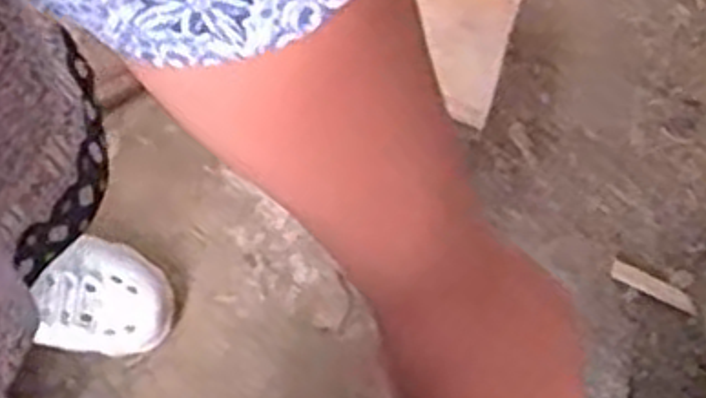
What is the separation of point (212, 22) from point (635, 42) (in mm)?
1097

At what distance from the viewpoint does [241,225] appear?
1282 mm

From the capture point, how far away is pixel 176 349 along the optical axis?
4.157 ft

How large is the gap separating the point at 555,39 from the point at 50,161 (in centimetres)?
87.0

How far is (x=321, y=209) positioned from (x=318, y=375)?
0.873m

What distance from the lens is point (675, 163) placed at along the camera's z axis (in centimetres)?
130.4

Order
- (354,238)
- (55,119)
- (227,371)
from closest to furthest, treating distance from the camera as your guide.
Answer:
(354,238) < (55,119) < (227,371)

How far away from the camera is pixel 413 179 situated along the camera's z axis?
0.405 metres

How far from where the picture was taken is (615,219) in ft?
4.265

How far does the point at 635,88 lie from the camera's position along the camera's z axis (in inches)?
52.23

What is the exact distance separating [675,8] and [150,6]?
112.8cm

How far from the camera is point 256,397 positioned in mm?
1248

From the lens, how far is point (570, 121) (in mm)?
1332

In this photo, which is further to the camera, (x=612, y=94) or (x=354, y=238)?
(x=612, y=94)

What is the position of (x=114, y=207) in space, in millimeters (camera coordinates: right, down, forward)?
(-255, 9, 1280)

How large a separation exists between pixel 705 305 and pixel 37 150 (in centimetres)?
87.5

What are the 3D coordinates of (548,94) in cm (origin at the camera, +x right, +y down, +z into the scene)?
(22.1, -11.9, 133.3)

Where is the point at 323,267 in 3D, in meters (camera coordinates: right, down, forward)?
(-0.031, 0.073, 1.274)

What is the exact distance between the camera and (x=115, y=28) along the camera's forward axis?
303 mm

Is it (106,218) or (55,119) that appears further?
(106,218)

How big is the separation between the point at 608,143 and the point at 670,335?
8.85 inches

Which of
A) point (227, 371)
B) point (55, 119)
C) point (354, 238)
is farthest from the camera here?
point (227, 371)
